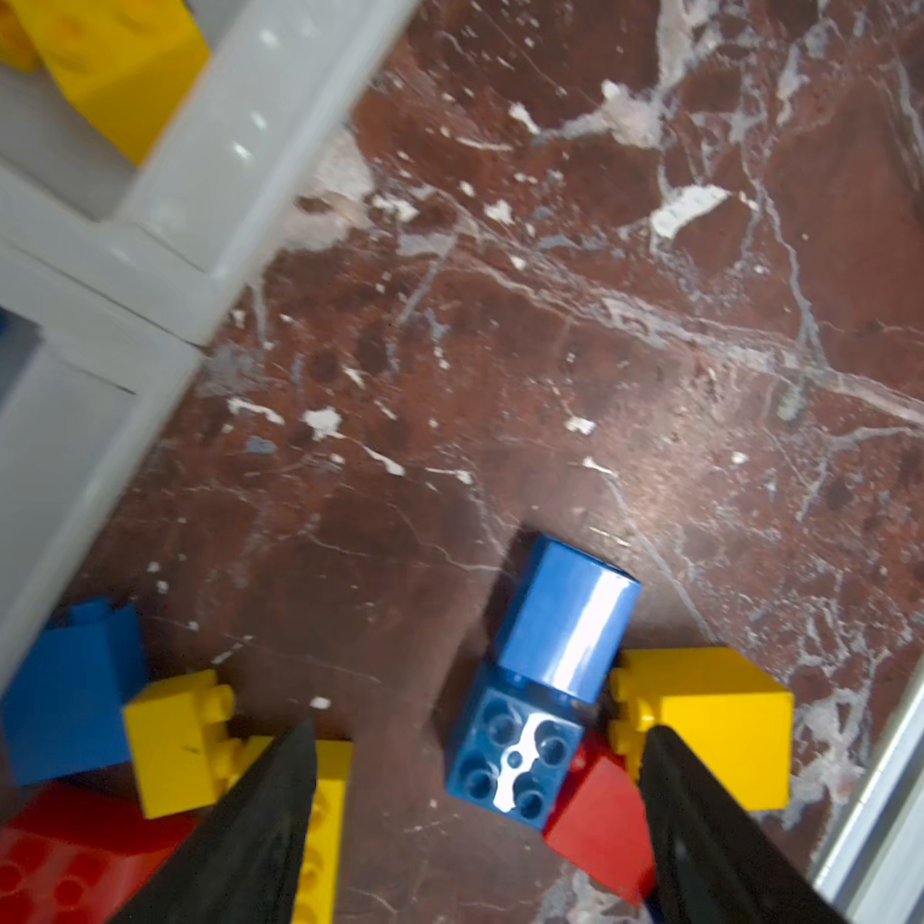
Operator: Sweeping across the image from its right edge, which of the square yellow brick seen at (335,752) or the blue lego seen at (83,671) would the gripper draw level with first?
Robot: the square yellow brick
Operator: After turning this image a quarter turn counterclockwise, is the blue lego seen at (83,671) above or below the square yellow lego seen at (699,691)?
Robot: below
Operator: Is it wrong to say that the square yellow lego seen at (699,691) sits right of the square yellow brick seen at (335,752) from the camera's point of view?
Robot: no
